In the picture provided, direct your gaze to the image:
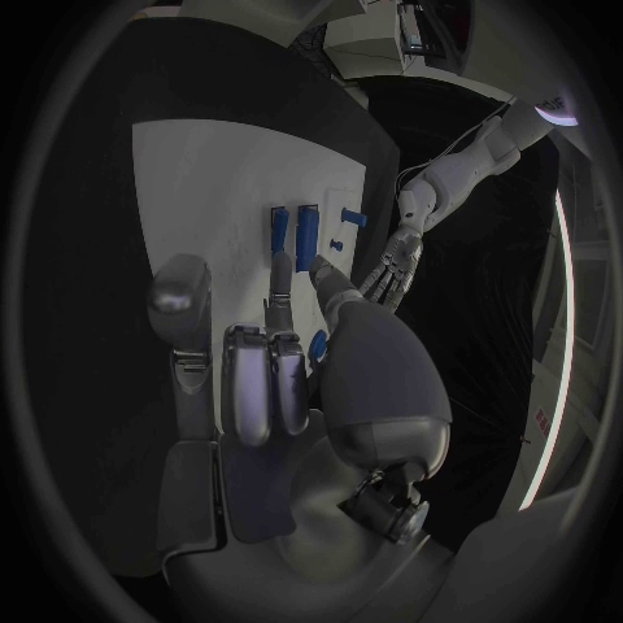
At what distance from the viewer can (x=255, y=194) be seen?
0.153 meters

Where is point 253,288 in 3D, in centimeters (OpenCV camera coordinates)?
(-6.0, -2.0, 19.2)

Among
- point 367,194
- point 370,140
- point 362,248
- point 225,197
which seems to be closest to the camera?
point 225,197

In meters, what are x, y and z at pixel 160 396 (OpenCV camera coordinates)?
(-0.145, 0.068, 0.129)

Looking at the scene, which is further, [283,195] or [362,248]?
[362,248]

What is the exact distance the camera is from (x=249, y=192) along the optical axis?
0.148 metres

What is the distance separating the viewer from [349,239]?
0.348m

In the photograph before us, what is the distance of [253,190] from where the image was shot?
15.0 cm

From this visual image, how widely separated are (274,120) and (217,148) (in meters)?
0.070

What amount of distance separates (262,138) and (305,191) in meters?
0.082

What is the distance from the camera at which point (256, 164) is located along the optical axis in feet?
0.466

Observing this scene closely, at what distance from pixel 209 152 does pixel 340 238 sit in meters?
0.250

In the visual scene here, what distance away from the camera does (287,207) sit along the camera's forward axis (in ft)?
0.627

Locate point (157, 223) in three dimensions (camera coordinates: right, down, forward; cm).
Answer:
(-10.7, -5.0, 9.2)

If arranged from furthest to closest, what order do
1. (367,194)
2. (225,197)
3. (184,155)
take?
(367,194), (225,197), (184,155)

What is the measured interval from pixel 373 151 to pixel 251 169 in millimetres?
334

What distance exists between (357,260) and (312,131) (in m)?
0.292

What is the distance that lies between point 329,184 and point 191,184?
19.6cm

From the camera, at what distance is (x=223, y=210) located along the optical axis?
0.438 feet

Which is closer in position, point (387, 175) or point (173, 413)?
point (173, 413)

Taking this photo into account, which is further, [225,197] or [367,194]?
[367,194]

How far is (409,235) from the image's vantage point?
0.337m

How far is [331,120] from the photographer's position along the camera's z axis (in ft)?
0.638
